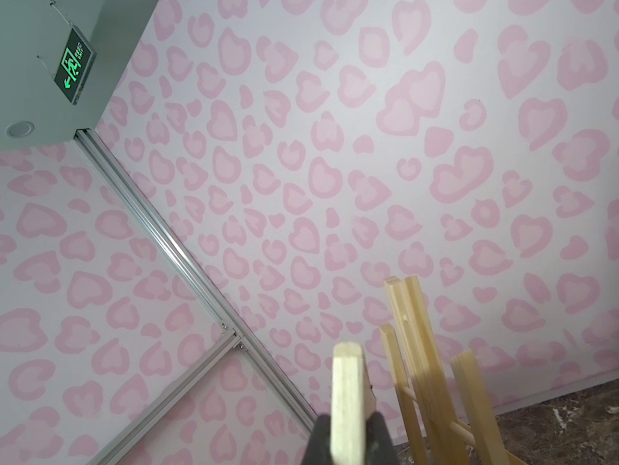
Need to know how much deeper the point at (266, 368) is than the point at (346, 359). Answer in centimeters. about 70.8 centimetres
Checking: how far is the point at (518, 318) from the point at (336, 228) (centimeters)? about 35.1 centimetres
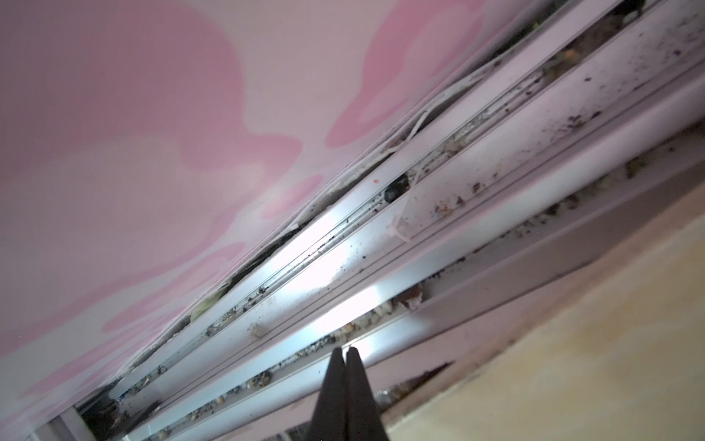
Need to know how much deeper the point at (314, 161) is than the point at (163, 171). Answer in centimeters. about 4.1 centimetres
Checking: how far is the point at (314, 161) from the point at (163, 171) (centimeters)? about 4.8 centimetres
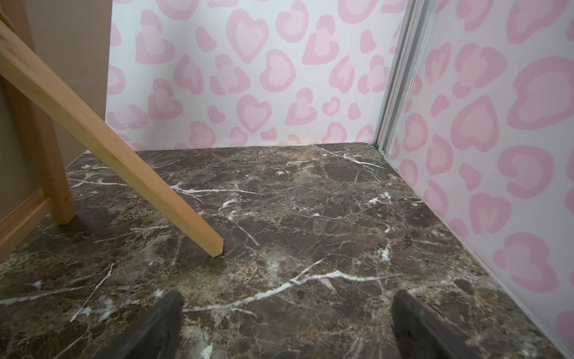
Checking: how far is the point at (401, 183) from the point at (386, 251) (centimeters)? about 14.9 centimetres
